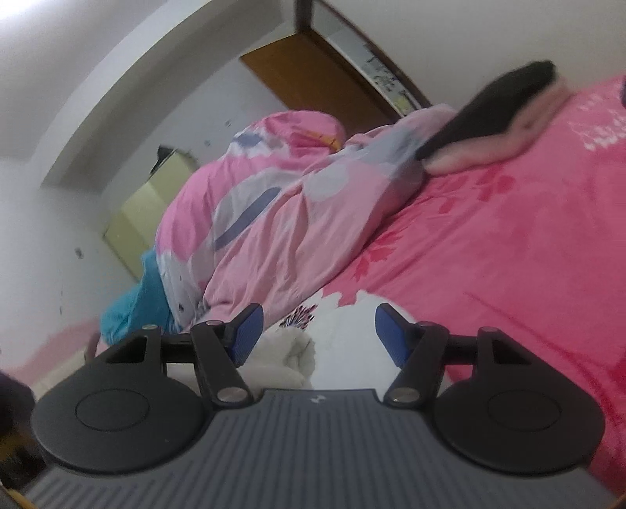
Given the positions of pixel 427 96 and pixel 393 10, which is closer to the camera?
pixel 393 10

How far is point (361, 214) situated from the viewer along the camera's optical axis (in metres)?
0.546

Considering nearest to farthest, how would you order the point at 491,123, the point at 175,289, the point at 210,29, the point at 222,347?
the point at 222,347
the point at 491,123
the point at 175,289
the point at 210,29

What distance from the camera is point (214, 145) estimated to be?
258.2cm

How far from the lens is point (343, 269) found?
1.772 feet

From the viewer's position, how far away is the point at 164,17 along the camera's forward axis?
1546 millimetres

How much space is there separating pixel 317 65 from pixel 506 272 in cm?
284.3

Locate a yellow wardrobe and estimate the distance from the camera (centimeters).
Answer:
[145, 212], 219.2 centimeters

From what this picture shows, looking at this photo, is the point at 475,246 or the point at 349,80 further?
the point at 349,80

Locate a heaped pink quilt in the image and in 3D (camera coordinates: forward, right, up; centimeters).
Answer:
(274, 219), at (66.1, -10.1, 5.2)

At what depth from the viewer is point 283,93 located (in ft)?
7.568

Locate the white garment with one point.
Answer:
(281, 358)

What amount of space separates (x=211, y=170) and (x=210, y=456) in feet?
2.874

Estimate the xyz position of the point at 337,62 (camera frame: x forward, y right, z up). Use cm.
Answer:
(252.0, 18.3, 178.9)

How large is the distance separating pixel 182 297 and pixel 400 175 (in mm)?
708

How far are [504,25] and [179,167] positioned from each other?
245.4cm

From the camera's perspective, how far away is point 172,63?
216.5 cm

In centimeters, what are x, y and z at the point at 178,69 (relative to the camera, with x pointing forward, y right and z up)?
(234.6, -142.0, 176.3)

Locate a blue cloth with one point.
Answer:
(133, 302)

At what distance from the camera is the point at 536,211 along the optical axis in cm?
20.3

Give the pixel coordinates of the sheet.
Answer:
(509,243)

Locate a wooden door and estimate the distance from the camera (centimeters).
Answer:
(321, 78), 243.8 centimeters

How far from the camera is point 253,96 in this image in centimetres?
249.9
